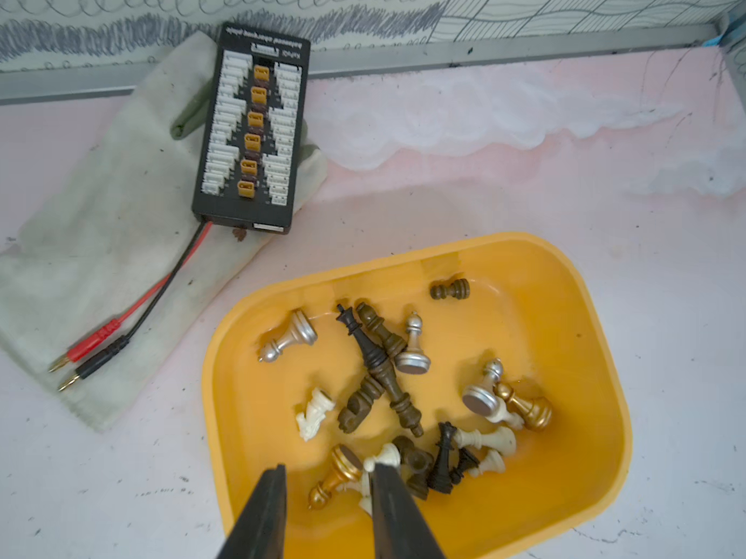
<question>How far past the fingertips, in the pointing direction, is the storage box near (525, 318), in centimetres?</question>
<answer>Estimated 17.8 centimetres.</answer>
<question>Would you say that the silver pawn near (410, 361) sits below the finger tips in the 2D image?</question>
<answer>No.</answer>
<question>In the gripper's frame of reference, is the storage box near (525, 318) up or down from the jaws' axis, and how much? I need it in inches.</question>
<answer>Move the gripper 2.4 inches down.</answer>
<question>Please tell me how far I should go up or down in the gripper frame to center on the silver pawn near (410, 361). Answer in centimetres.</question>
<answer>Move the gripper 6.8 centimetres down.</answer>
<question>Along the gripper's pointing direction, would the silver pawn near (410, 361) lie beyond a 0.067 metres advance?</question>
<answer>yes</answer>
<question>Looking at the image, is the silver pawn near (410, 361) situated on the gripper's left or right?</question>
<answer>Going by the photo, right.</answer>
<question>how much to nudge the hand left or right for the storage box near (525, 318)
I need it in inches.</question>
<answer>Probably 6.0 inches to the right.</answer>
